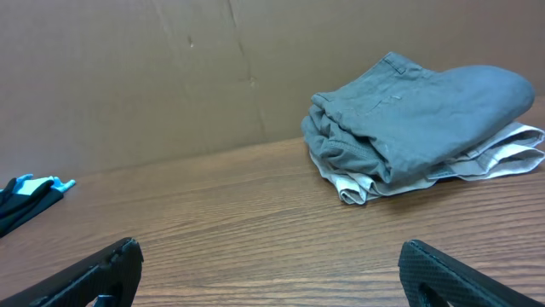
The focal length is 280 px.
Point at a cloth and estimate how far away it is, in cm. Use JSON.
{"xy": [390, 124], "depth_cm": 38.0}
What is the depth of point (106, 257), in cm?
7.7
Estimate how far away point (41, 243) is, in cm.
48.2
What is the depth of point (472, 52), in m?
0.55
